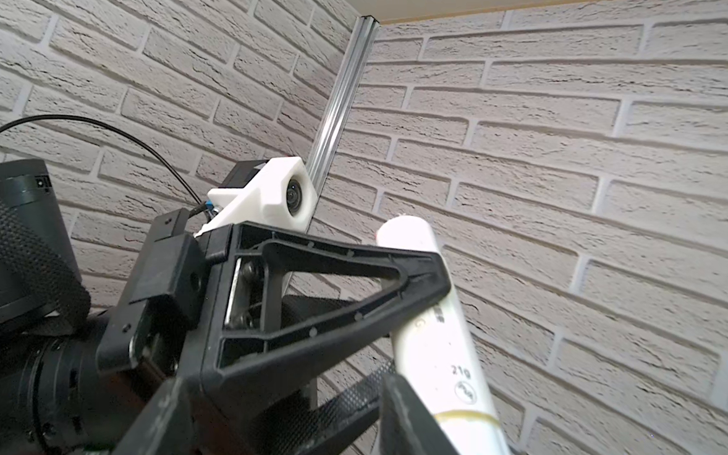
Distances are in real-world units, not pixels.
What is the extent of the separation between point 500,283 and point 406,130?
306 mm

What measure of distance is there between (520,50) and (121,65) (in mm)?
638

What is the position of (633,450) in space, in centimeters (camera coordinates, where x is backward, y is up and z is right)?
(-54.5, -21.4, 27.6)

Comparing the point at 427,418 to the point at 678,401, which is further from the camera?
the point at 678,401

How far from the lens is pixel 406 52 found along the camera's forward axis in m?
0.842

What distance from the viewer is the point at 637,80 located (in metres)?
0.597

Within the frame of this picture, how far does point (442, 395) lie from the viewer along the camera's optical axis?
0.417 feet

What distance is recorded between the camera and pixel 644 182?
1.890 ft

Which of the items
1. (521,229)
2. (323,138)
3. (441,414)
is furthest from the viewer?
(323,138)

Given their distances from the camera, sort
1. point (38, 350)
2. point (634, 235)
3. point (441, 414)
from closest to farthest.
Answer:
point (441, 414) → point (38, 350) → point (634, 235)

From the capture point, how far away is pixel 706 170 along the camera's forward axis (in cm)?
54.5

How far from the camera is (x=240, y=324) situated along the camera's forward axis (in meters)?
0.143

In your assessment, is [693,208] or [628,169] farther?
[628,169]

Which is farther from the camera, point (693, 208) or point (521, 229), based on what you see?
point (521, 229)

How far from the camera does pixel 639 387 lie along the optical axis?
1.801ft

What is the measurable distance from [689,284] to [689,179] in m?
0.111

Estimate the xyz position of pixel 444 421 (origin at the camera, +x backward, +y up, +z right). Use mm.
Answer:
(-123, -46, 19)

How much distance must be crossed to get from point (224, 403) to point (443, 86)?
2.392 ft

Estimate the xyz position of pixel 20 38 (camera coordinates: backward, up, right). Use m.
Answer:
(-0.464, 0.237, -0.467)

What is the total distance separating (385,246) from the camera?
0.173 meters

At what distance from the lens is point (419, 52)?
0.823 metres

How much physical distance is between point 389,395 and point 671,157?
600 millimetres

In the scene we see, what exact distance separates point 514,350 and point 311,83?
22.50 inches
